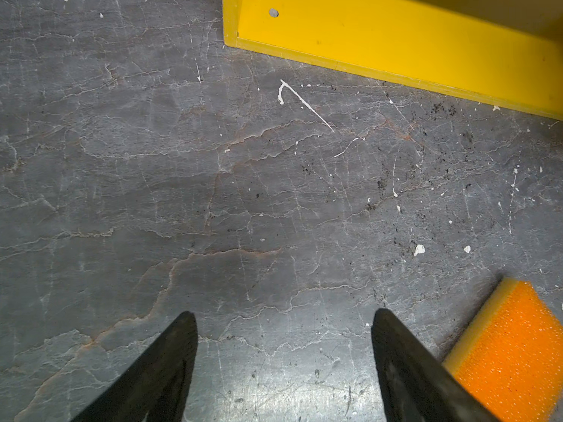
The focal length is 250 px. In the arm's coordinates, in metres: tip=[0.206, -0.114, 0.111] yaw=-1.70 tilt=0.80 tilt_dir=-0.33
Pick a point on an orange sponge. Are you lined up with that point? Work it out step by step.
Orange sponge: at (513, 358)
Going straight down, the gripper lands at: (256, 302)
Offset right in the picture ≈ 0.200 m
Offset up in the picture ≈ -0.042 m
Picture right, in the arm's axes = (cos(yaw), sin(yaw)) = (cos(-1.70), sin(-1.70)) = (-0.129, -0.992)
Picture up, in the arm's axes = (-sin(yaw), cos(yaw)) = (0.992, -0.129)
Move = offset right × picture right + offset up × picture up = 0.200 × (-0.129, -0.992) + (-0.042) × (0.992, -0.129) = (-0.067, -0.193) m
Goal = tip + move = (0.206, -0.114) + (-0.067, -0.193) = (0.139, -0.307) m
Length of the move = √((-0.067)² + (-0.193)²) = 0.204 m
Lined up (within 0.02 m)? 0.204 ≥ 0.02, so no
